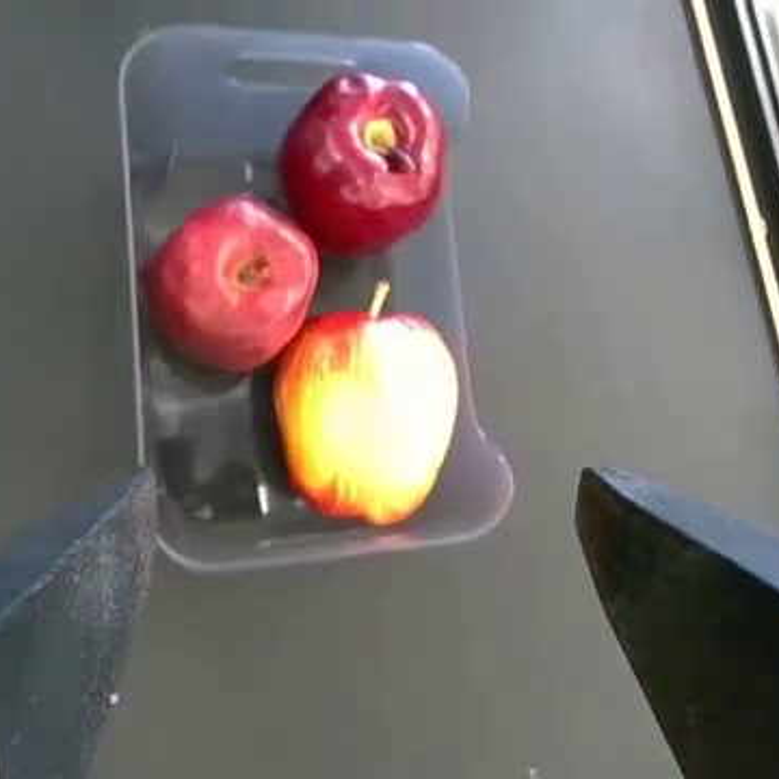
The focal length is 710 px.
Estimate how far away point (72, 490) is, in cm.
31.1
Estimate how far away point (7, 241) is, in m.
0.312
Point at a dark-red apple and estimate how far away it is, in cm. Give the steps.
Pixel: (362, 152)
Opposite edges: (311, 97), (416, 226)
Apparent size = √((416 − 311)² + (226 − 97)²) = 166 px
True size ≈ 6.5 cm
Distance from the camera = focal length × true size / apparent size = 710 × 6.5 / 166 = 27.8 cm
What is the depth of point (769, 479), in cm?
40.7
